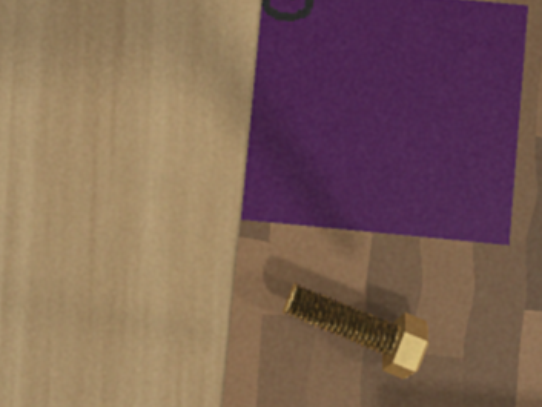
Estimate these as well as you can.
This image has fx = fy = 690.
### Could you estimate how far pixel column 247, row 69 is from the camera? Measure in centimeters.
Approximately 20.8 cm.

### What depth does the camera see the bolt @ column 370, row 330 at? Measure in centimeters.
Approximately 19.7 cm.

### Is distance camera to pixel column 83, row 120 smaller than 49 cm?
Yep.

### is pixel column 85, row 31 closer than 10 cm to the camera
Nope.

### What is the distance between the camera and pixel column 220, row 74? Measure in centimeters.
Approximately 20.8 cm.

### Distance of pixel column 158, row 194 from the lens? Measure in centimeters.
Approximately 20.9 cm.

